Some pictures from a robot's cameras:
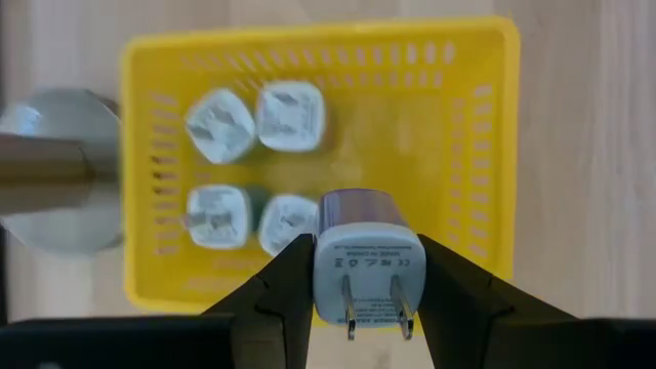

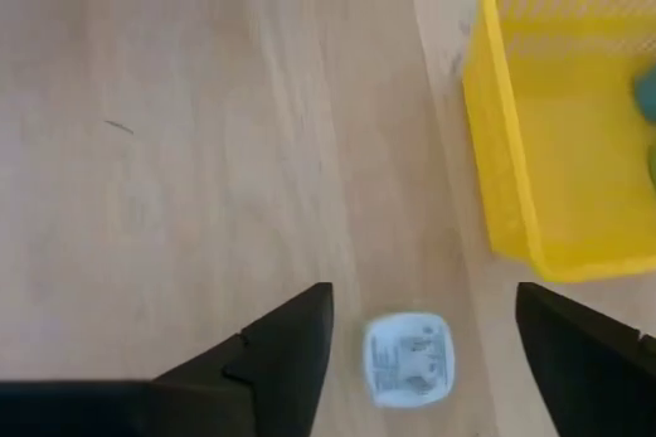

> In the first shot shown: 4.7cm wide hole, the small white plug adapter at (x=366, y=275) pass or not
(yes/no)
Yes
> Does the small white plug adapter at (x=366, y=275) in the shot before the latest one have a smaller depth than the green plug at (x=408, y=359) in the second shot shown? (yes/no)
Yes
